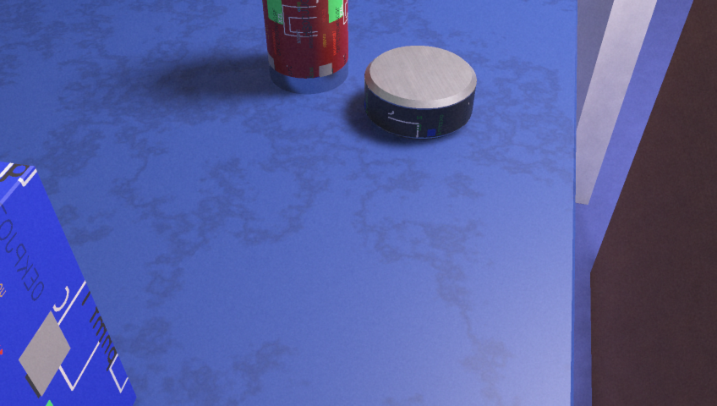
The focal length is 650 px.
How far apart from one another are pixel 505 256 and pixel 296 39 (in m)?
0.23

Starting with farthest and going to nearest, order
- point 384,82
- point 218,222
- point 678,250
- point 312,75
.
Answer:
point 678,250, point 312,75, point 384,82, point 218,222

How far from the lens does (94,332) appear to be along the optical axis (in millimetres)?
279

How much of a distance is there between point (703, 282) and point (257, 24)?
2.094 ft

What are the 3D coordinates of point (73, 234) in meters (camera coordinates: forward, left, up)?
(0.413, 0.182, -0.020)

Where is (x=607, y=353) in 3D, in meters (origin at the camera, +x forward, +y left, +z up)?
(1.267, -0.486, -0.293)

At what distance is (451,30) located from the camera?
608 mm

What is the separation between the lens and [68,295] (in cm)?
25.6

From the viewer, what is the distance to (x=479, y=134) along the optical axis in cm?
49.1

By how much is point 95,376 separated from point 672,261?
0.90 metres

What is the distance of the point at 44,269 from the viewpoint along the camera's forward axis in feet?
0.78

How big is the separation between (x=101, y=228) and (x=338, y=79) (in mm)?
223

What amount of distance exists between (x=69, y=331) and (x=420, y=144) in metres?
0.29

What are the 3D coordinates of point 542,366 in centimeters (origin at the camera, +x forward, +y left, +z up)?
(34.4, -9.7, -8.7)

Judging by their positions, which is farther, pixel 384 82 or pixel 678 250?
pixel 678 250

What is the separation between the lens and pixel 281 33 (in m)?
0.50

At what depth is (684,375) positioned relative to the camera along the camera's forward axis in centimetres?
83.8

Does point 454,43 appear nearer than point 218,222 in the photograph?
No

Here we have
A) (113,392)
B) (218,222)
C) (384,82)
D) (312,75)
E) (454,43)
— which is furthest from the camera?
(454,43)

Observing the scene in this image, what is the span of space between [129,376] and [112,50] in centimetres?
34.6

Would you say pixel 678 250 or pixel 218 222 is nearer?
pixel 218 222

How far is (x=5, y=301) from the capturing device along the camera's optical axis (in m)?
0.22

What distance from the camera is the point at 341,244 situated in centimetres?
40.8
